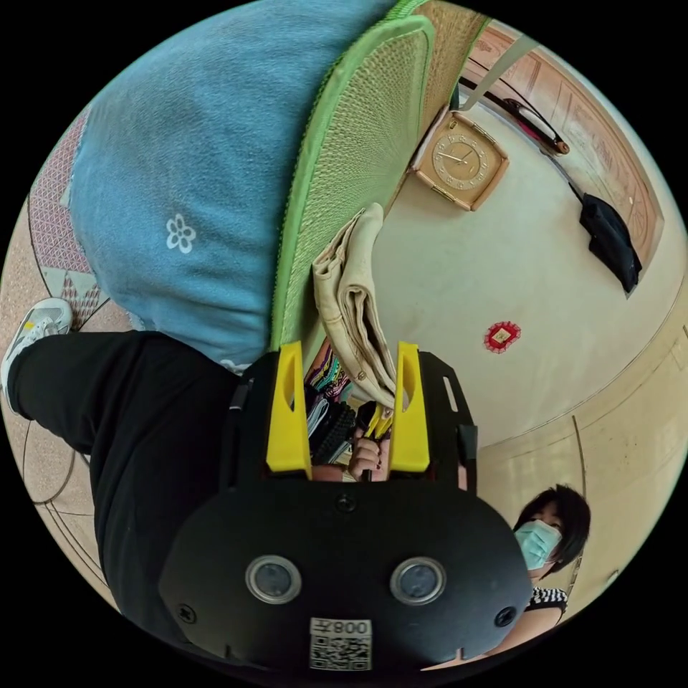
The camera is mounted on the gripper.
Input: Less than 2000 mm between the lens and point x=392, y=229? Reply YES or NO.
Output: YES
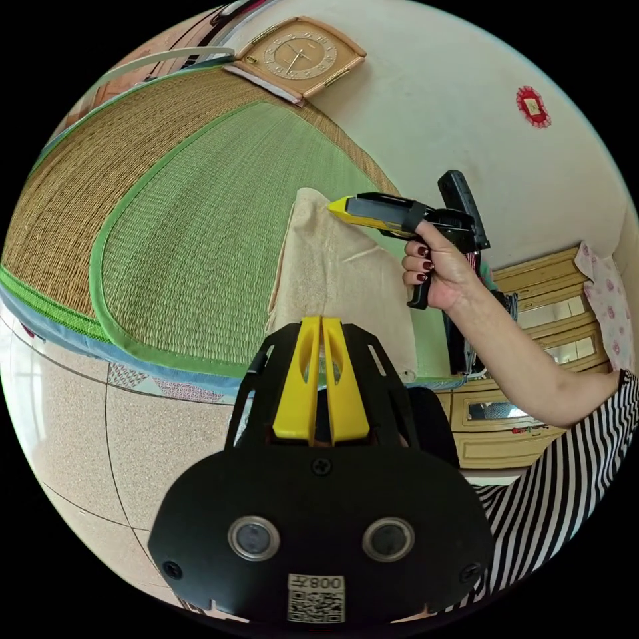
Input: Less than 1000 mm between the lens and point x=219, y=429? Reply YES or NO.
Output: YES
